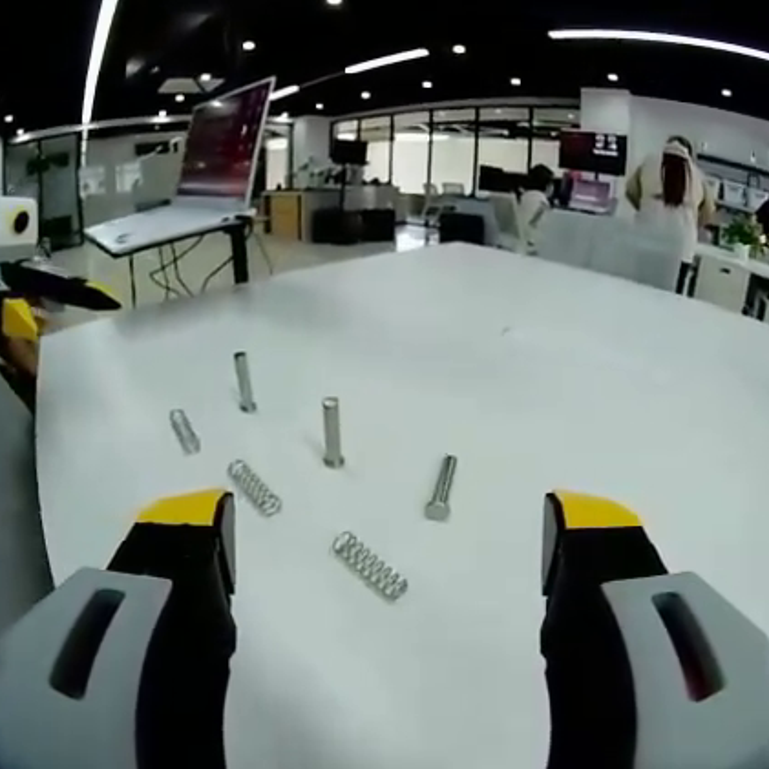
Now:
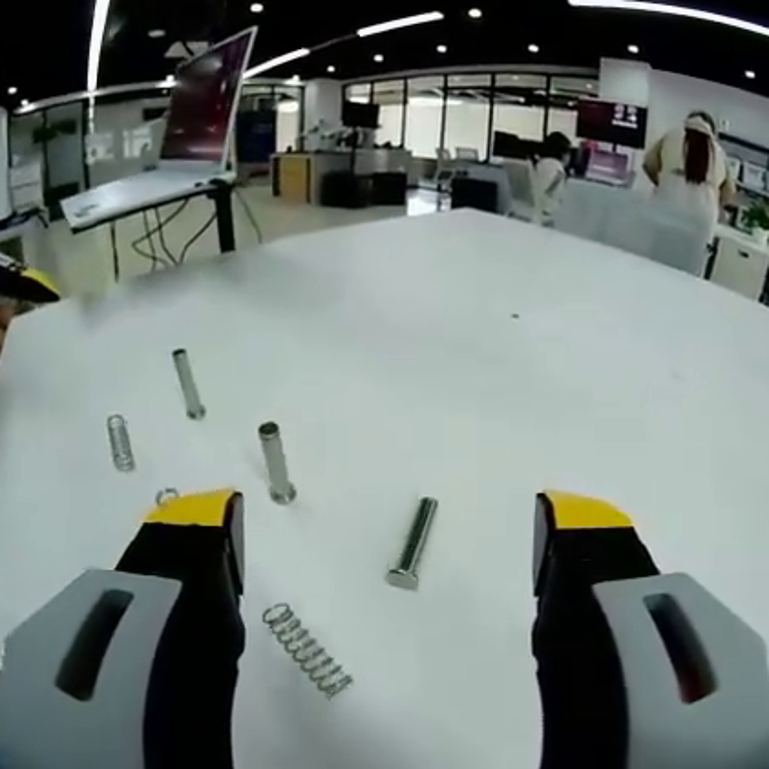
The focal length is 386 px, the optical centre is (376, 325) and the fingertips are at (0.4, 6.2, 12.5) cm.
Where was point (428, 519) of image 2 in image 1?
[451, 469]
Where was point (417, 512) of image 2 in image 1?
[442, 464]
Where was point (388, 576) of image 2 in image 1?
[426, 509]
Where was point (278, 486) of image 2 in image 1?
[331, 454]
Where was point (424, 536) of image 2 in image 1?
[450, 480]
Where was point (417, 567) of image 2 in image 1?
[447, 501]
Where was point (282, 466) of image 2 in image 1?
[336, 437]
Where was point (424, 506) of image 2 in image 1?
[448, 460]
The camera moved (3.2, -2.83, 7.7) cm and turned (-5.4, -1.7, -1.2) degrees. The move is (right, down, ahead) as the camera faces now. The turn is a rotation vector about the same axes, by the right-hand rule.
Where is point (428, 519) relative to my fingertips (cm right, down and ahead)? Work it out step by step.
Same point in image 1: (451, 469)
Lens distortion: too large to triangulate
Depth by eye ≈ 20.1 cm
Right of the camera ≈ 3.0 cm
Down from the camera ≈ 11.2 cm
Offset = (right, down, depth) - fingertips = (3.0, 11.2, 20.1) - (0.4, 6.2, 12.5) = (2.6, 5.0, 7.6) cm
Between the fingers? no
